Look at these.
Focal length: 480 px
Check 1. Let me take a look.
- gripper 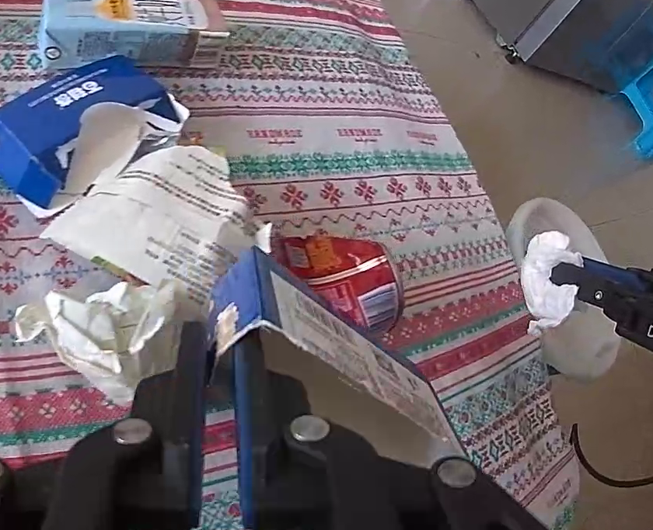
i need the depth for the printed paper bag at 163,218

19.5 centimeters

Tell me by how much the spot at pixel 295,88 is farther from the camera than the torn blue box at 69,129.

12.9 centimeters

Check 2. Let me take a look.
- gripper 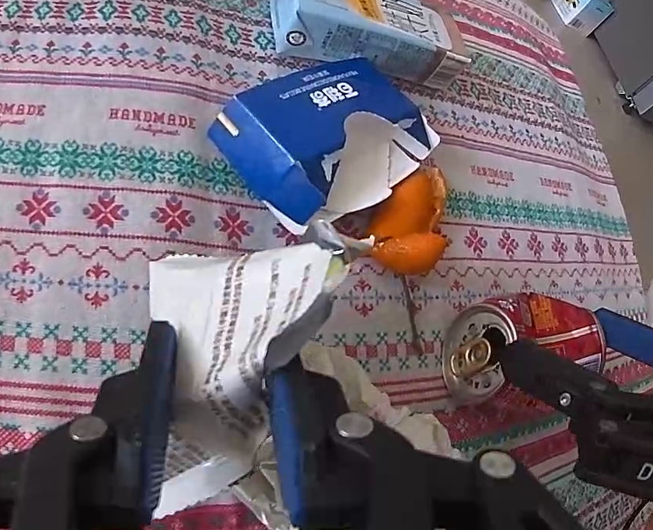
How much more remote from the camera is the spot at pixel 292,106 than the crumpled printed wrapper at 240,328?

10.9 centimeters

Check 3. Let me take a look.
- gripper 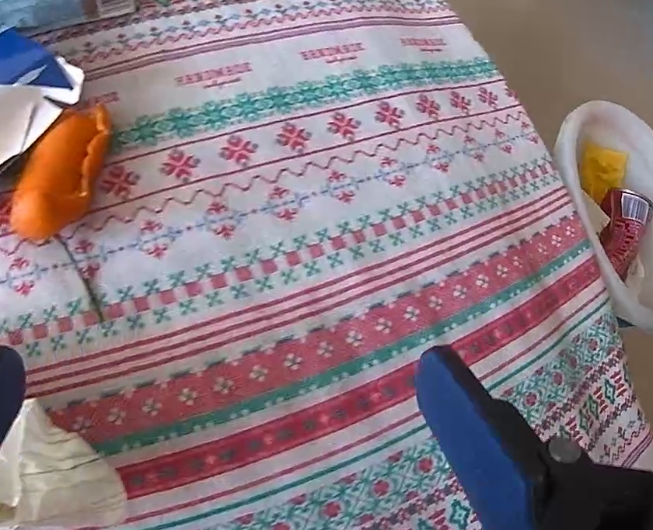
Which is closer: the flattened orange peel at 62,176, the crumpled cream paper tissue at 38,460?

the crumpled cream paper tissue

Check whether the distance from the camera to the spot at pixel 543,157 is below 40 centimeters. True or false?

true

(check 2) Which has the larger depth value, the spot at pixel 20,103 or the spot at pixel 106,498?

the spot at pixel 20,103

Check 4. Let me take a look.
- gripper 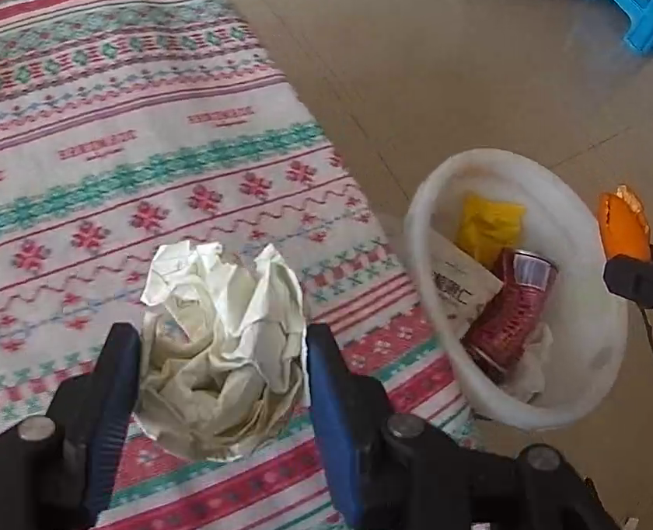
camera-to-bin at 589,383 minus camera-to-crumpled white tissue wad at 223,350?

17.1 centimeters

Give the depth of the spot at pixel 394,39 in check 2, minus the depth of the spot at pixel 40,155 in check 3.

7.6 centimeters

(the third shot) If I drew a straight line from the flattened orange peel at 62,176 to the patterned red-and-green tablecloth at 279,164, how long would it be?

9.9 centimeters

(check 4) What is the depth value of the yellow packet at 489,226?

35.3 centimeters

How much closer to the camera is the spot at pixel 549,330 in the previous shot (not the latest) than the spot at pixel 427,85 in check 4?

60.5 centimeters

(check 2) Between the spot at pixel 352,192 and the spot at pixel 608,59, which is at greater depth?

the spot at pixel 608,59

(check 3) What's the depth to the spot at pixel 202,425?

17.5 centimeters

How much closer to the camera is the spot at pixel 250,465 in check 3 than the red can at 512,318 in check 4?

14.7 centimeters

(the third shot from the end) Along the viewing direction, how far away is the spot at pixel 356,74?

24.2 centimeters

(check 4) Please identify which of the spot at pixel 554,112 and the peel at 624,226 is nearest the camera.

the peel at 624,226

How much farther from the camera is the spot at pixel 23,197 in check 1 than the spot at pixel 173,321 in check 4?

8.2 centimeters

